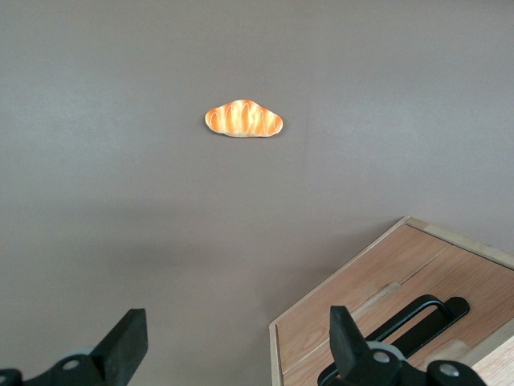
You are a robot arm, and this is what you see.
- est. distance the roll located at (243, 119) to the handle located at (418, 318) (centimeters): 38.3
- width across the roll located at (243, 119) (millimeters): 63
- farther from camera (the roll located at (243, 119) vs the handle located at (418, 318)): roll
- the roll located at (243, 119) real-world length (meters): 0.133
